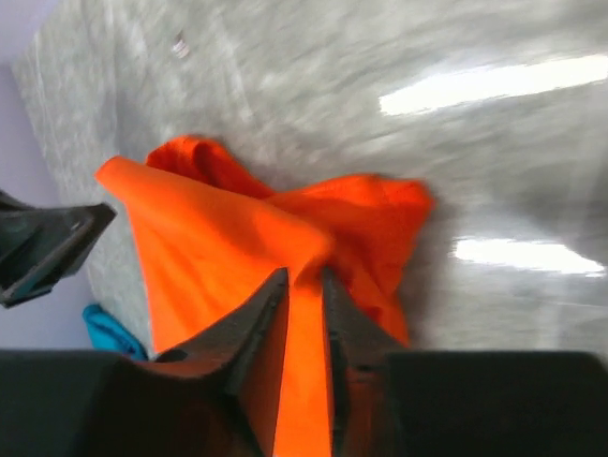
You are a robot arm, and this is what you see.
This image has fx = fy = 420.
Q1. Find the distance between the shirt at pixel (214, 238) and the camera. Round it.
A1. 21cm.

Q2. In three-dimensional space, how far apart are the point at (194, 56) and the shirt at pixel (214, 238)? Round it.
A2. 13cm.

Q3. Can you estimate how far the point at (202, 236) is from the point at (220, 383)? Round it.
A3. 17cm.

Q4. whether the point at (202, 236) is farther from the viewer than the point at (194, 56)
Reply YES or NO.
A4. NO.

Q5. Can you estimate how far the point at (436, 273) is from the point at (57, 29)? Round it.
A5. 45cm.

